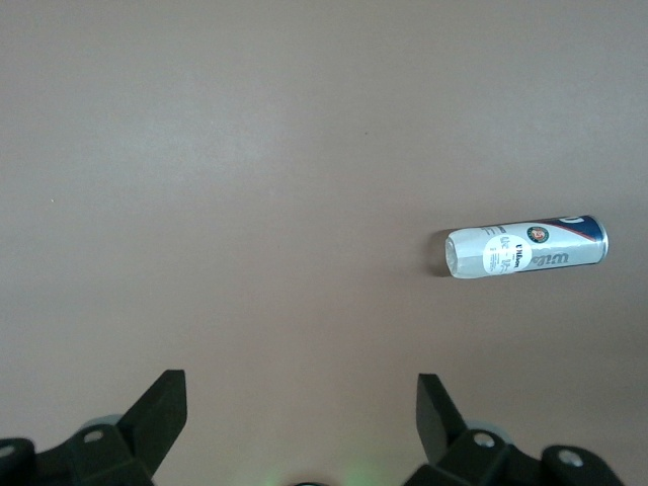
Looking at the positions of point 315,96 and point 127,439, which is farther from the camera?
point 315,96

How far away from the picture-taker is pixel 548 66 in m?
0.578

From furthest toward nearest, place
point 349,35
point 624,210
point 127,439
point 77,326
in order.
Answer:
point 77,326, point 624,210, point 349,35, point 127,439

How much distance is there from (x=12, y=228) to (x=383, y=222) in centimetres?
60.2

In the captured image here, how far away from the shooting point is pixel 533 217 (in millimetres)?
619

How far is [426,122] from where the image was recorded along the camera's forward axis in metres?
0.595

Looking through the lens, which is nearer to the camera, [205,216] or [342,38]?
[342,38]

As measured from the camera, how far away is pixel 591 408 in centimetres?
67.5

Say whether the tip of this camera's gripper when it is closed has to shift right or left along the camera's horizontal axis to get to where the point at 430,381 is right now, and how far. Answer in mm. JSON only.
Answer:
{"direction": "right", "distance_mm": 47}

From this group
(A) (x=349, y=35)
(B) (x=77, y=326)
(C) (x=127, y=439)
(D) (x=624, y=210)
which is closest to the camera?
(C) (x=127, y=439)

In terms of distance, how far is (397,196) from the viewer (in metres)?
0.616

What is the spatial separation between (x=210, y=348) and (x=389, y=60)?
54.4 cm

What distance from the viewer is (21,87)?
59.4 cm

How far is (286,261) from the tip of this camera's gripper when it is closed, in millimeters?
478

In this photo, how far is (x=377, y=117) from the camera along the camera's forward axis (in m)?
0.595

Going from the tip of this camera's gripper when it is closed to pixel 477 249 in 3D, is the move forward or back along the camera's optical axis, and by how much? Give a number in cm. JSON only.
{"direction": "forward", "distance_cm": 39.4}

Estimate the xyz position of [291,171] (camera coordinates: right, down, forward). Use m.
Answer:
(-0.056, -0.118, 0.611)

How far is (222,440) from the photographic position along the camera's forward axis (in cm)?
69.9

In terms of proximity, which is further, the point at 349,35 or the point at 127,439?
the point at 349,35

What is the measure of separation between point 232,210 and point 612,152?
597mm

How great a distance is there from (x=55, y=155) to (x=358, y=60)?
19.47 inches

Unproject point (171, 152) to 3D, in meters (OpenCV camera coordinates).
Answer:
(-0.242, -0.148, 0.608)

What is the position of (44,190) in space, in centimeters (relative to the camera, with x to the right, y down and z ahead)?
(-45.3, -9.0, 62.2)

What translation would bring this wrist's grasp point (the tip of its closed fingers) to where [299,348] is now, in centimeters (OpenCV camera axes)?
(-3.7, 10.9, 50.0)

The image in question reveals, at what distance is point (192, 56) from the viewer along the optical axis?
1.912 ft

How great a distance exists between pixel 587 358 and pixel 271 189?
1.967ft

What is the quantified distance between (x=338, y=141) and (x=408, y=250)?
0.204 meters
